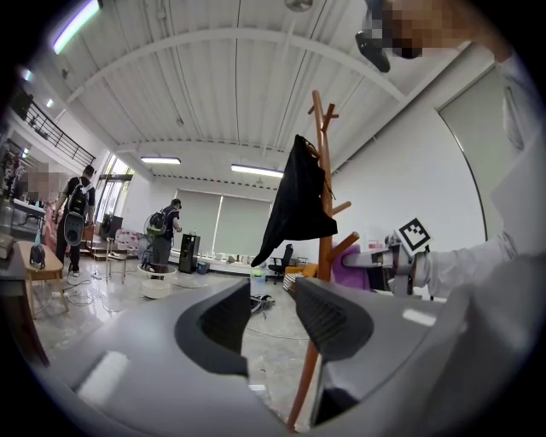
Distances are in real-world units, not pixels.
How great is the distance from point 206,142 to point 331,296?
298.9 centimetres

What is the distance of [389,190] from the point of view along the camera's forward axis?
1.339 metres

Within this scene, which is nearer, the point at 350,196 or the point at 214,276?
the point at 350,196

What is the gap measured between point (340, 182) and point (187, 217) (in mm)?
4473

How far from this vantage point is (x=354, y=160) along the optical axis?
2071 millimetres

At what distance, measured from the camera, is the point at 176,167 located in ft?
10.247

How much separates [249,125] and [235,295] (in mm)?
2388

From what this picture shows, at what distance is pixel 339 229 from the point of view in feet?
7.588

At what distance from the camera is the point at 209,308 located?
0.060 meters

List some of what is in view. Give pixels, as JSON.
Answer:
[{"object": "pole", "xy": [324, 205]}]

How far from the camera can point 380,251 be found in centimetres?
20.6

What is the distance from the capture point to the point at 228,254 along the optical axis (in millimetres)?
3776

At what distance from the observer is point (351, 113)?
136.4cm

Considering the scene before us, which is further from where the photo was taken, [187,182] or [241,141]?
[187,182]

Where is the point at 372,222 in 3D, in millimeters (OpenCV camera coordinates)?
(1380, 68, 1584)

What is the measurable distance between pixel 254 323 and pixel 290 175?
71.28 inches

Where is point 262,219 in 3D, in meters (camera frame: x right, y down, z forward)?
(-0.426, 0.071, 4.157)

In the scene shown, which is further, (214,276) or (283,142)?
(214,276)
